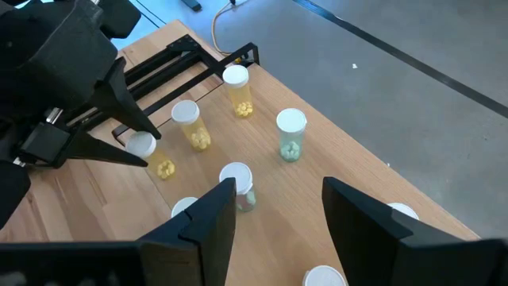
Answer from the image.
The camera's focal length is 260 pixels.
Left or right: where is the white cap @ 235,170 relative to the jaws? Answer in a sentence. Answer: In this image, the white cap @ 235,170 sits on the gripper's left.
What is the projected distance from the fingertips to the white cap @ 235,170 along the approach direction? Answer in a sentence. Answer: For the fingertips to be even with the white cap @ 235,170, the arm must advance 9.4 centimeters.
Please say if the yellow medicine bottle @ 235,75 is on the left or right of the tool. Answer in a sentence. Answer: Aligning the TCP with the yellow medicine bottle @ 235,75 requires a shift to the left.
How far is the yellow medicine bottle @ 235,75 from the tool's pointing line, up or down, in the wrist camera image? Answer in a sentence. Answer: For the arm to point straight at the yellow medicine bottle @ 235,75, its up/down shift in the gripper's own frame is 2.8 centimeters up.
How far away along the pointing direction is the yellow medicine bottle @ 235,75 from the gripper fingertips? Answer in a sentence. Answer: The remaining forward travel before the fingers are even with the yellow medicine bottle @ 235,75 is 17.6 centimeters.
